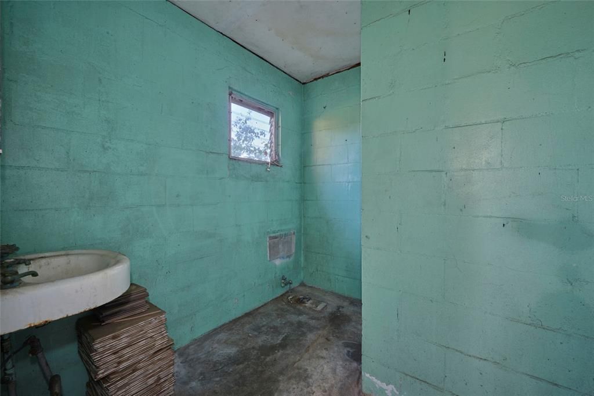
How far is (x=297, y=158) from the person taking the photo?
335cm

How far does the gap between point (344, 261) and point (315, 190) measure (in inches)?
40.2

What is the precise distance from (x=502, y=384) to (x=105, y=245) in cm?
243

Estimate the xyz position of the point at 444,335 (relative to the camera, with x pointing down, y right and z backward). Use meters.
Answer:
(0.77, 0.82, -1.32)

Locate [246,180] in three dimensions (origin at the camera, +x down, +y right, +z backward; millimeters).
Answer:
(-193, -554, -2580)

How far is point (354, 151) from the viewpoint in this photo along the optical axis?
299 cm

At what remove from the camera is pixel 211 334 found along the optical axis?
2.21m

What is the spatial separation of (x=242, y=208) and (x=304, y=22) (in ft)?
6.24

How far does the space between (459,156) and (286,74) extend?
8.28 feet

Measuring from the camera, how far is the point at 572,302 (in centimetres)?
103

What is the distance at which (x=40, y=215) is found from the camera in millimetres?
1362

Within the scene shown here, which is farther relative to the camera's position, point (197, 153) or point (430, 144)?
point (197, 153)

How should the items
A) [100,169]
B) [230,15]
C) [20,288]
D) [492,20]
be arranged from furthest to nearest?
[230,15] > [100,169] > [492,20] > [20,288]

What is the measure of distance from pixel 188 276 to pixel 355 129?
8.10 feet

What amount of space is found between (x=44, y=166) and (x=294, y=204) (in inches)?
95.1

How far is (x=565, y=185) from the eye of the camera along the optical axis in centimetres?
104

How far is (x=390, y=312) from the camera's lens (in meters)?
1.49

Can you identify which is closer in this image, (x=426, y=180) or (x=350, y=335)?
(x=426, y=180)

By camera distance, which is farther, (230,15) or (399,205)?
(230,15)

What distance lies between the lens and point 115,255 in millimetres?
1273

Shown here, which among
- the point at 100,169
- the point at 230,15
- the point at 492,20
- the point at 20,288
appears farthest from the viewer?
the point at 230,15

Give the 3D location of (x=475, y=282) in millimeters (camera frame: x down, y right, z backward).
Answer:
(441, 935, -1235)

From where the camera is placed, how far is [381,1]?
1.48 metres
